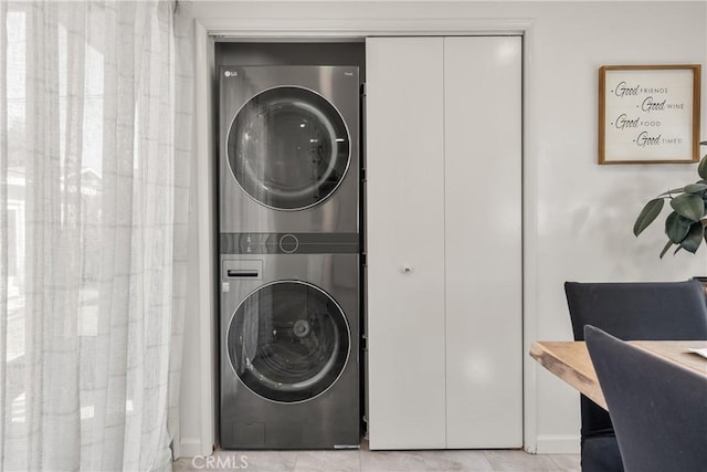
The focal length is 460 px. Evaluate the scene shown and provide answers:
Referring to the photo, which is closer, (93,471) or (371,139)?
(93,471)

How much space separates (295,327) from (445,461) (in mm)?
1008

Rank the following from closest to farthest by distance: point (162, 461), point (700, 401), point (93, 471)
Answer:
point (700, 401) → point (93, 471) → point (162, 461)

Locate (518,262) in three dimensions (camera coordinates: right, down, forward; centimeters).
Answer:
(86, 14, 238)

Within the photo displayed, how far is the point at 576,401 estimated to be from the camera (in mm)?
2395

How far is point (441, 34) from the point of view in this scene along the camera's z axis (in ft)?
7.74

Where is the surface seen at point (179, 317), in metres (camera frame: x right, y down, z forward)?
(-0.84, 0.40, 2.21)

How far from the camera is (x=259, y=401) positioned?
2.38 m

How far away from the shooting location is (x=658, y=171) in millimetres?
2369

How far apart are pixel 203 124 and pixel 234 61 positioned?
1.95 feet

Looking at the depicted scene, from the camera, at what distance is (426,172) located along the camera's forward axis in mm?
2359

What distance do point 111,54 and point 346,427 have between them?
1.98 m

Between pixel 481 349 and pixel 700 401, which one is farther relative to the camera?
pixel 481 349

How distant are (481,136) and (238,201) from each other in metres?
1.29

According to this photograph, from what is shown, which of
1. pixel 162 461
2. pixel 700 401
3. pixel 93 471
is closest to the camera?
pixel 700 401

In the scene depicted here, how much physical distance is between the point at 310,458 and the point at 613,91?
2.42 m

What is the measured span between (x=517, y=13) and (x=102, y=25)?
1.91 m

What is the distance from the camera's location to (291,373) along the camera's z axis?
239cm

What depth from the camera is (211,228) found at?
2383 millimetres

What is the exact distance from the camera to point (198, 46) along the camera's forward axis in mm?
2316

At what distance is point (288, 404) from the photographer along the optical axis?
2.38m

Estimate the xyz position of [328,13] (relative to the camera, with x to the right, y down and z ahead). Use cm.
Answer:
(-13, -113, 233)

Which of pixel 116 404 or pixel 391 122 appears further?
pixel 391 122
